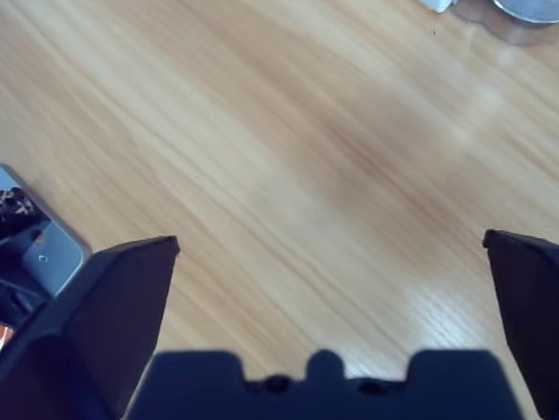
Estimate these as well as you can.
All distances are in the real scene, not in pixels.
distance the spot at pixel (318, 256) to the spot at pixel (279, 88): 0.114 m
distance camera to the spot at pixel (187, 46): 0.299 m
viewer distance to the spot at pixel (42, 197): 0.320 m
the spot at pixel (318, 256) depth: 0.258 m
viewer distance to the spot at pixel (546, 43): 0.231 m
